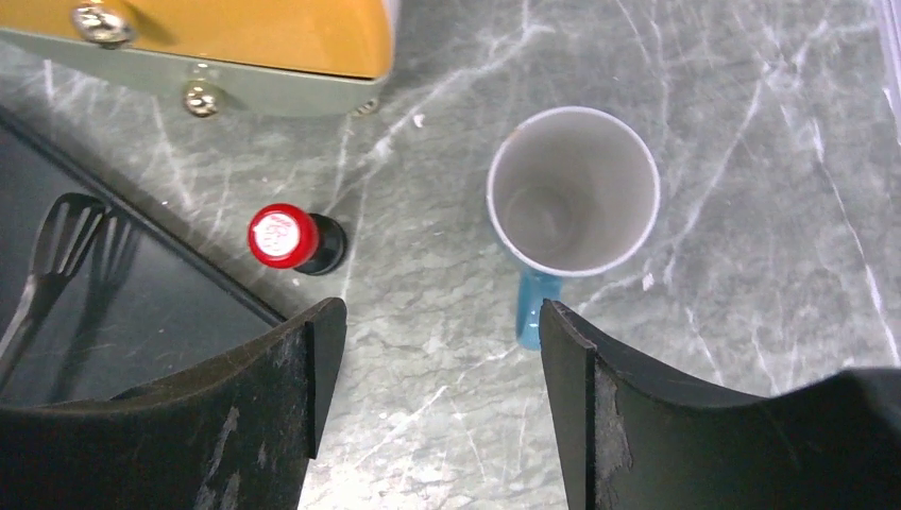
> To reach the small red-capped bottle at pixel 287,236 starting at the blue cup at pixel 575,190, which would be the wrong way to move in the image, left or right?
right
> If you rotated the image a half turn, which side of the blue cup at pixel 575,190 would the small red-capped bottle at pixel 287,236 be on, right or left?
right
